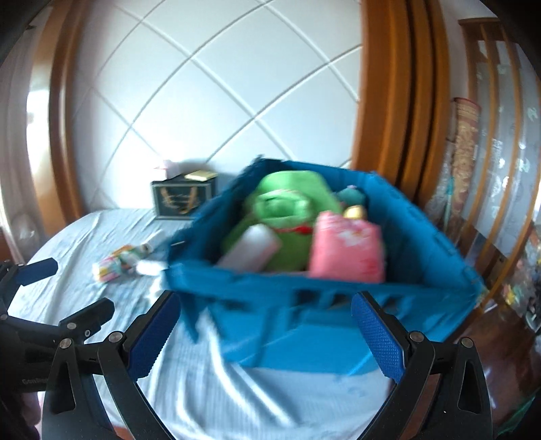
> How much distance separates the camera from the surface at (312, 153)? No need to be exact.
87 centimeters
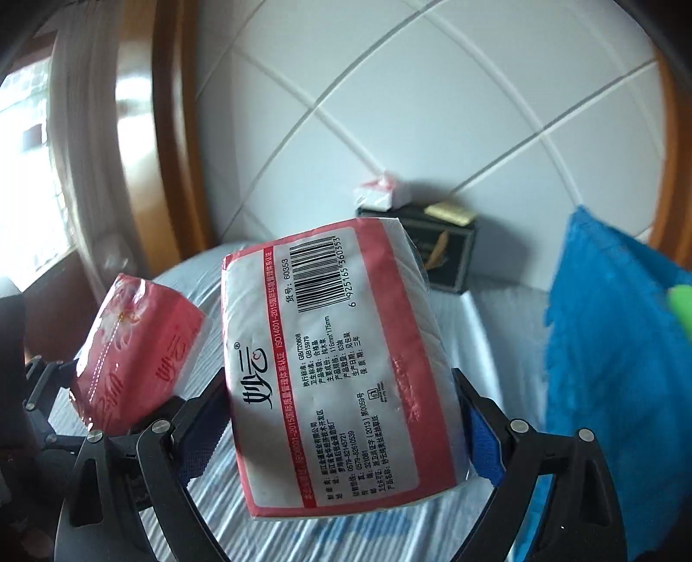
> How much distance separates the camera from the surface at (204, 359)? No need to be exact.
46 centimeters
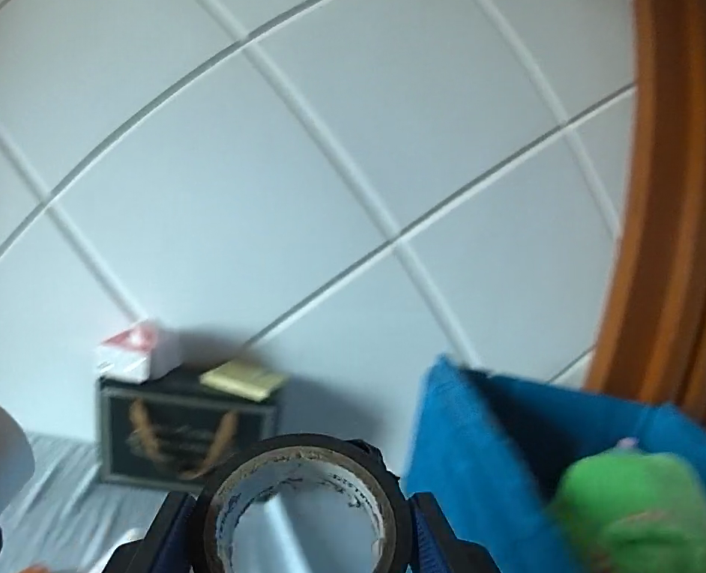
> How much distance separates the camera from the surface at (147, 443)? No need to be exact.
61 centimeters
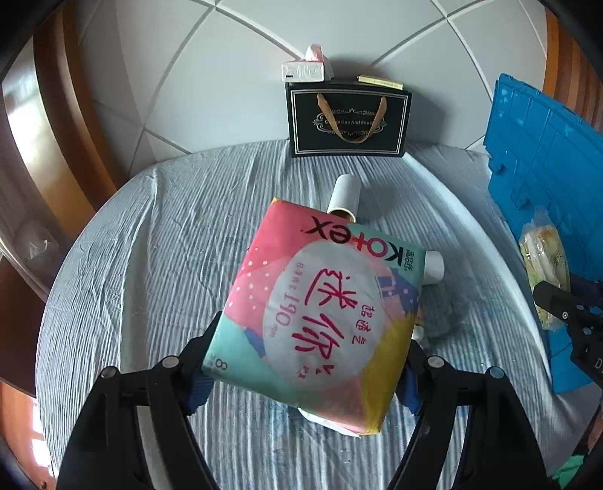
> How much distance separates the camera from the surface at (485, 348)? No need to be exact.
22 centimeters
